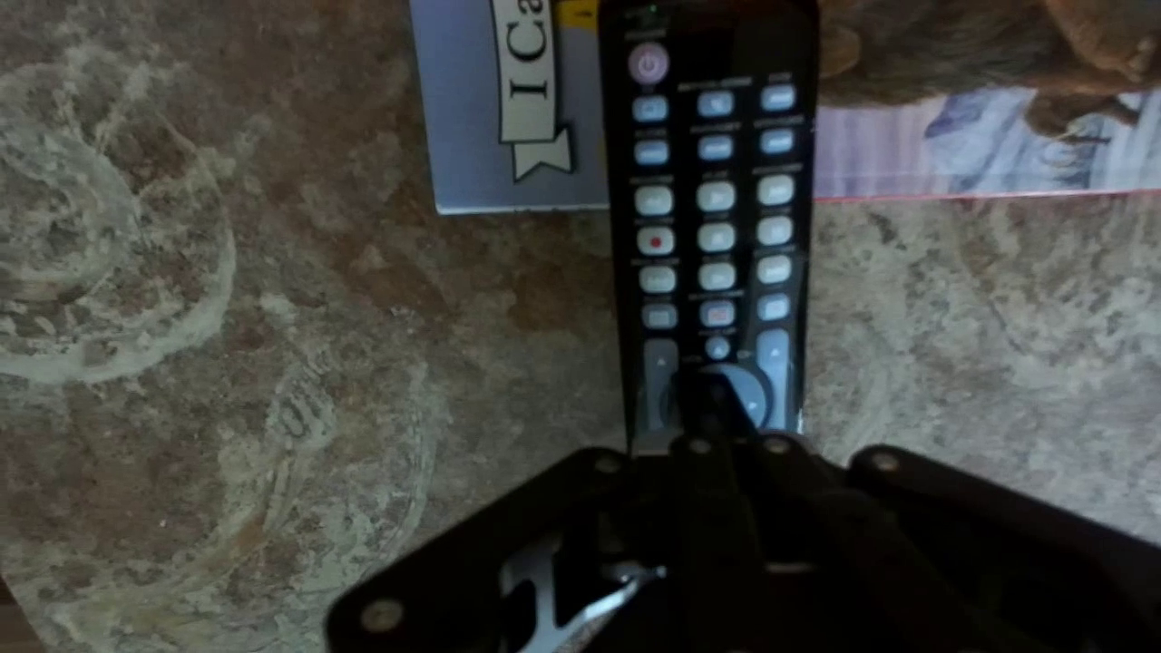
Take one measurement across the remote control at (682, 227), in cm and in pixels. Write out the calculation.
Actual size ≈ 4.5 cm
Edge pixels: (611, 227), (809, 227)
Size in the image = 809 − 611 = 198 px
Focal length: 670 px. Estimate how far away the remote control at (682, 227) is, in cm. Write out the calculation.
Distance from the camera = focal length × actual size / size in the image = 670 × 4.5 / 198 = 15.2 cm
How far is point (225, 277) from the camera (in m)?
0.190
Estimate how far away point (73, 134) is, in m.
0.176
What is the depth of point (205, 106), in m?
0.172
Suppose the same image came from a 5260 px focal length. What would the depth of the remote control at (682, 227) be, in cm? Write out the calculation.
Distance from the camera = focal length × actual size / size in the image = 5260 × 4.5 / 198 = 119.5 cm
